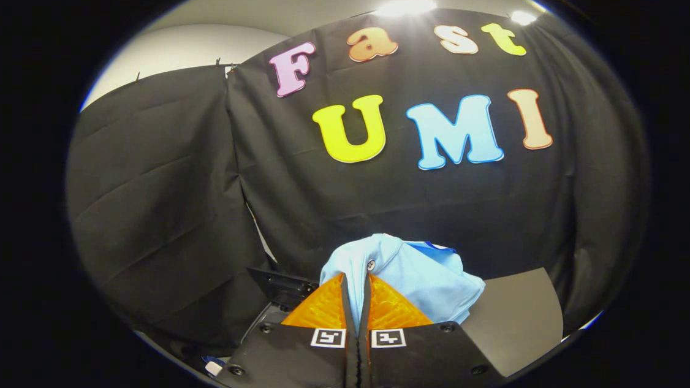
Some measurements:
Do you think the spot at (398, 203) or the spot at (254, 231) is closer to the camera?
The spot at (398, 203)
Do you think the spot at (239, 119) or the spot at (371, 108) is closer to the camera?
The spot at (371, 108)
Do you think the spot at (353, 73) or the spot at (424, 59) is closer to the camera?
The spot at (424, 59)
How far does the camera sit from the spot at (420, 176)?
Approx. 77.2 centimetres
What is the Euclidean distance between the spot at (398, 203) and the spot at (254, 231)?
Approx. 74.7 centimetres
